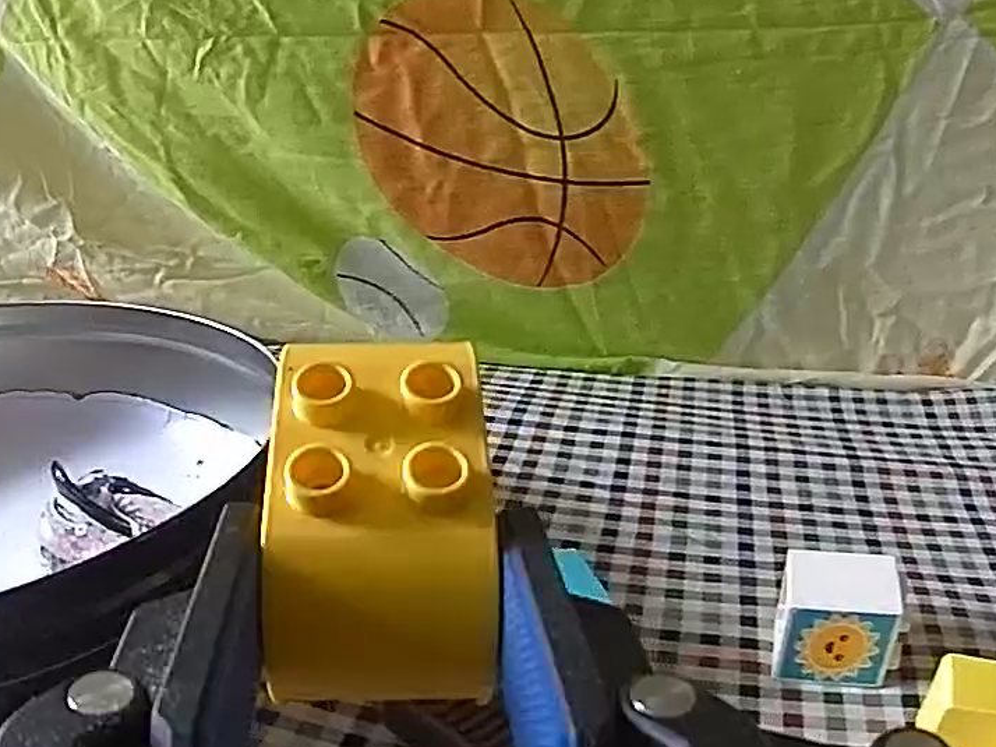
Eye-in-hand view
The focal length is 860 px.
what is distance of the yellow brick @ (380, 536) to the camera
It's 10.9 cm away.
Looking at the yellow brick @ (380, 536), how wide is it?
My estimate is 3.1 cm.
